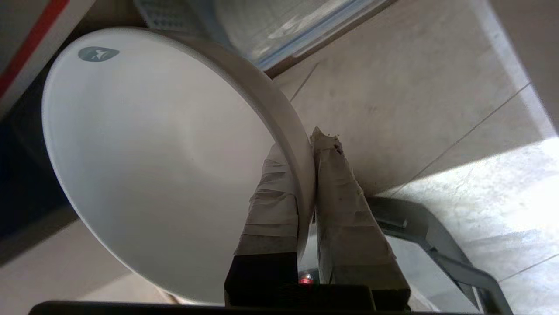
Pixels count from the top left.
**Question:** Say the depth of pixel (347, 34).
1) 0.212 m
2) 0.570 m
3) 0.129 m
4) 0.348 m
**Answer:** 2

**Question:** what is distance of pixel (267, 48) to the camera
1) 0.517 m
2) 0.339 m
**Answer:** 2

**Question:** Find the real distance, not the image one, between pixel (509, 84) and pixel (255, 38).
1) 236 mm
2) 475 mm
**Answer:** 2

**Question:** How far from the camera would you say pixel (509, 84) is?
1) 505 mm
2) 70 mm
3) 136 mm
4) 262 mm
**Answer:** 1

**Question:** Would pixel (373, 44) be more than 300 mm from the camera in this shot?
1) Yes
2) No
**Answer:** 1

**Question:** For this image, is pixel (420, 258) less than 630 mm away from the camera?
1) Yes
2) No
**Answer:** 1

